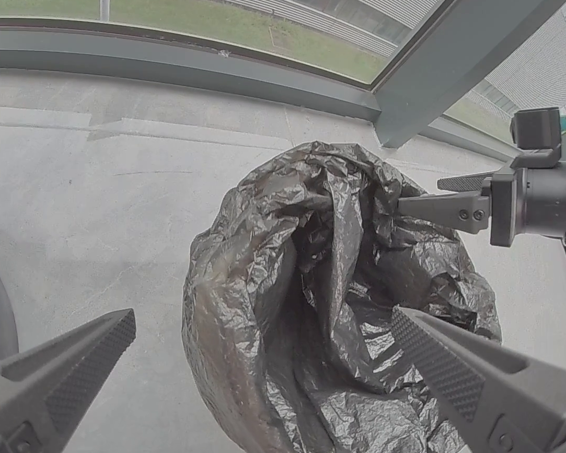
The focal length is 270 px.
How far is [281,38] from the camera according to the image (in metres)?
0.474

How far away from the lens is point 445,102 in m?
0.502

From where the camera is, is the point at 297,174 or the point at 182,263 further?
the point at 182,263

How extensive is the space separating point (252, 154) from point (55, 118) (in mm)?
333

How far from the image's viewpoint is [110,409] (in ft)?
0.814

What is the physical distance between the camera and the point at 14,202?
255 millimetres

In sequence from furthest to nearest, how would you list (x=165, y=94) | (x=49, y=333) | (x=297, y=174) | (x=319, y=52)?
(x=319, y=52) > (x=165, y=94) > (x=49, y=333) > (x=297, y=174)

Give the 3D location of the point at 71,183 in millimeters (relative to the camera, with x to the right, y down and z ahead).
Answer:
(-286, -49, 301)

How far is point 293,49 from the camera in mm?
504

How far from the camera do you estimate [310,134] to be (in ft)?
1.762

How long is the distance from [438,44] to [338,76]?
0.242 metres

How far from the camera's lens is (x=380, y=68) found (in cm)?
59.1

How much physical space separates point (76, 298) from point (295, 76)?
1.797 ft

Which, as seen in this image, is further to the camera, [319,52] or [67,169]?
[319,52]

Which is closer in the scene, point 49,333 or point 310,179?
point 310,179

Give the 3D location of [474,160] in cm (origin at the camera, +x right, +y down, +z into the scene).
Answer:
(75.4, -22.7, 91.6)

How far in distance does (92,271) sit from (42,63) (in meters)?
0.370

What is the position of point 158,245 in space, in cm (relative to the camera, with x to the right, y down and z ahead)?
(-16.3, 2.8, 33.7)

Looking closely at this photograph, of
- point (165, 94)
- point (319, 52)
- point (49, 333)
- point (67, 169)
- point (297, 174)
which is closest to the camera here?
point (297, 174)

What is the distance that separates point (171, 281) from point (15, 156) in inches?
11.45

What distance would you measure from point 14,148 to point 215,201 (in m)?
0.316

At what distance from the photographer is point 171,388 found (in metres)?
0.289

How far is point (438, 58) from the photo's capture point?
465 millimetres
